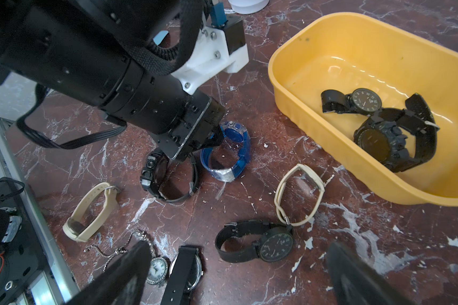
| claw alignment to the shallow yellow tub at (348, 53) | right 174 mm, up 85 mm |
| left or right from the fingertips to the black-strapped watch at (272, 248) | right |
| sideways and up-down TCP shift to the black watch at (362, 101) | right 173 mm, up 29 mm |
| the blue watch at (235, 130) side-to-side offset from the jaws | left 5 mm |
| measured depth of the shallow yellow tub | 285 mm |
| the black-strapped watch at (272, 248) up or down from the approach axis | down |
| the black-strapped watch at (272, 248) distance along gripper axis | 64 mm |
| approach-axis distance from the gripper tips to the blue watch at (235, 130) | 170 mm |
